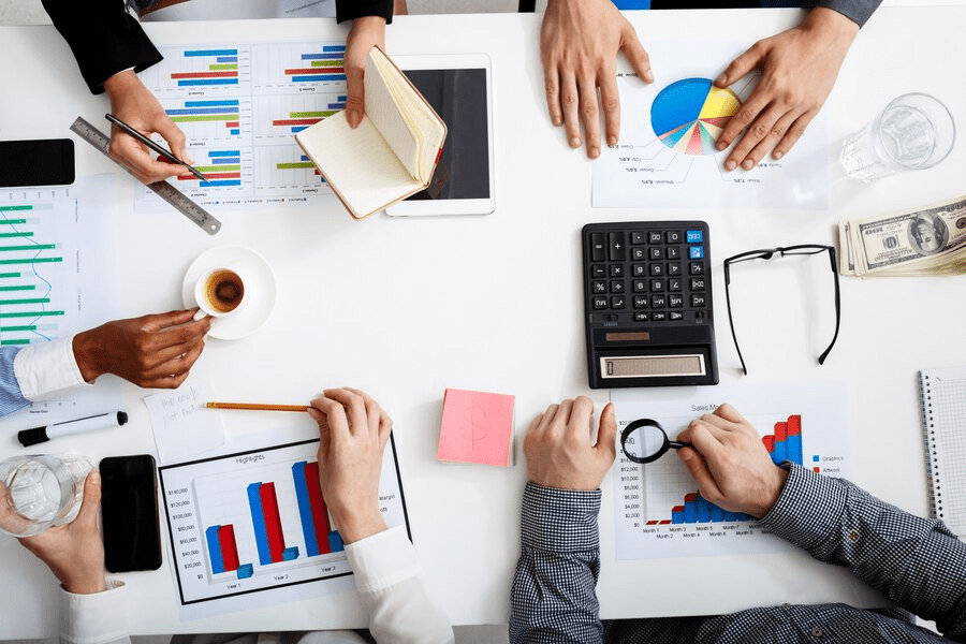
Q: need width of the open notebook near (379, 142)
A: about 15.8cm
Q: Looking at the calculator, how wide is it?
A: about 15.4cm
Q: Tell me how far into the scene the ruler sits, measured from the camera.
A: about 94.2cm
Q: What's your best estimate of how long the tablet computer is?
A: about 19.4cm
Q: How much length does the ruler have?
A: about 22.0cm
